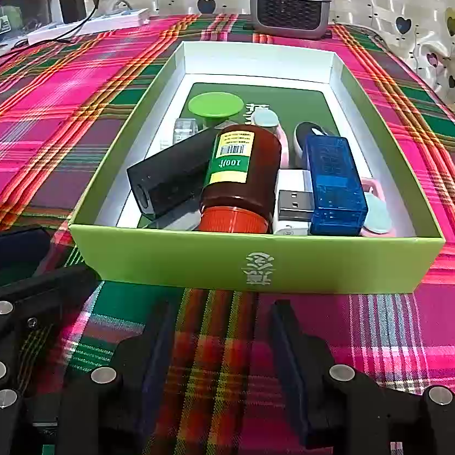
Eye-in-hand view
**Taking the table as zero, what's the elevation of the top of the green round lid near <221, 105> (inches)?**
1.2 in

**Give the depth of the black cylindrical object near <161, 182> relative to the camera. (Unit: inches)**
5.9 in

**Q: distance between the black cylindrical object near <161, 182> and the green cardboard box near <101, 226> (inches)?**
1.6 in

